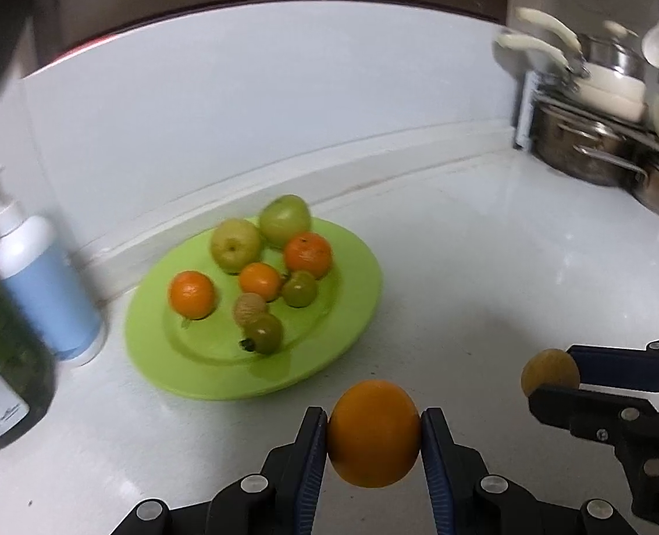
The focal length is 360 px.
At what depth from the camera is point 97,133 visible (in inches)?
10.45

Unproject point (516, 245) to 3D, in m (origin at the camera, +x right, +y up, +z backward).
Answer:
(0.200, 0.029, -0.348)

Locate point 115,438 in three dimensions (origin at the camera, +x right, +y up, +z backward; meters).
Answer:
(-0.161, -0.114, -0.204)

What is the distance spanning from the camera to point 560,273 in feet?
1.011

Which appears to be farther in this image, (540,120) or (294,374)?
(540,120)

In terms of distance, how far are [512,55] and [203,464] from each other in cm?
72.9

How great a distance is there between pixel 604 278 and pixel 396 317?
24.3cm

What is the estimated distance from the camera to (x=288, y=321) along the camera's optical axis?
0.275m

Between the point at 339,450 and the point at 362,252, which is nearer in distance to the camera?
the point at 339,450

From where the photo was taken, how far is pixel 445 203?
1.406 feet

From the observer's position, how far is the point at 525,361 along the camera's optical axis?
22.8 cm

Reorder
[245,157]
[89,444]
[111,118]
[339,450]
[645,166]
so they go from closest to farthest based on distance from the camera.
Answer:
[339,450], [89,444], [111,118], [245,157], [645,166]

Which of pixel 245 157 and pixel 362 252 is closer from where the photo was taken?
pixel 362 252

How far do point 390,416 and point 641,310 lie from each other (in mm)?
331

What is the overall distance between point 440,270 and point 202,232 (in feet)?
0.809

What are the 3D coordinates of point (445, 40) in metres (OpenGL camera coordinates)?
(0.153, 0.340, -0.426)

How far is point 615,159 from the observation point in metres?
0.435

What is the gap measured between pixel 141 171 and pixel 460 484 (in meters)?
0.360

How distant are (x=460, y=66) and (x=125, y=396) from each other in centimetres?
59.1

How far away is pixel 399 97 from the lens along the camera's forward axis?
44.4 cm

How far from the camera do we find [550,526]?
52 millimetres

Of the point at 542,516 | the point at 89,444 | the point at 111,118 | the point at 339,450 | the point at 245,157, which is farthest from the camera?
the point at 245,157

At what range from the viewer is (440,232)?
0.373 meters
